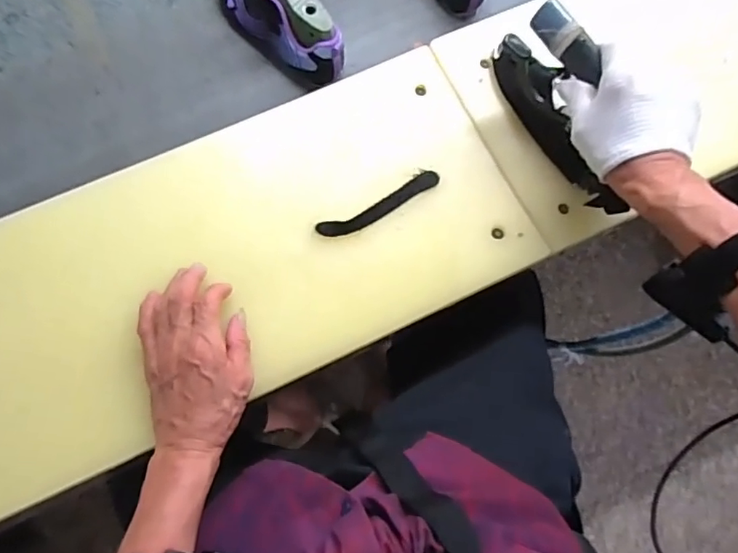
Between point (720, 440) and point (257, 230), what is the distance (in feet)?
4.21

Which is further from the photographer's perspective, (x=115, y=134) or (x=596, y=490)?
(x=596, y=490)

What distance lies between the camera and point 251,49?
657mm

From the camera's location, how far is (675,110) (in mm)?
467

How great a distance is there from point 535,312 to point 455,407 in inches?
8.31

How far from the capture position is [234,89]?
64.7cm

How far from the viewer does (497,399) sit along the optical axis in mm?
555

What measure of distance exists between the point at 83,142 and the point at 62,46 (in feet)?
0.45

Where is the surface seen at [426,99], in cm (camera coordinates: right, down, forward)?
(5.9, -18.9, 59.7)

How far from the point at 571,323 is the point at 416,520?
1028mm

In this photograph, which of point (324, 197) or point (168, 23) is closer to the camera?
point (324, 197)

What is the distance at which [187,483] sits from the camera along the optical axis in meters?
0.41

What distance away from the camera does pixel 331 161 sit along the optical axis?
55.5 centimetres

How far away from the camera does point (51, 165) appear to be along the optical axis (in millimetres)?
585

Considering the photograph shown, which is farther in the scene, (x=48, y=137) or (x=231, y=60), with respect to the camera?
(x=231, y=60)

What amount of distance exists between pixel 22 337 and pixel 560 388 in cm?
114.3

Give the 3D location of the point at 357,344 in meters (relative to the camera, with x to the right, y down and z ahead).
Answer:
(-0.014, 0.069, 0.530)

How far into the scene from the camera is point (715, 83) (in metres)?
0.70

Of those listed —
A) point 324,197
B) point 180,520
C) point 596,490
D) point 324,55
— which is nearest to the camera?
point 180,520

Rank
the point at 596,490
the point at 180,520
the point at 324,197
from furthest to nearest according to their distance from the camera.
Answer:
the point at 596,490
the point at 324,197
the point at 180,520

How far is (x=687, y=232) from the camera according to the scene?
16.49 inches

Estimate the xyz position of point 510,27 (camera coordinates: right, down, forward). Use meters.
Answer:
(0.154, -0.274, 0.625)
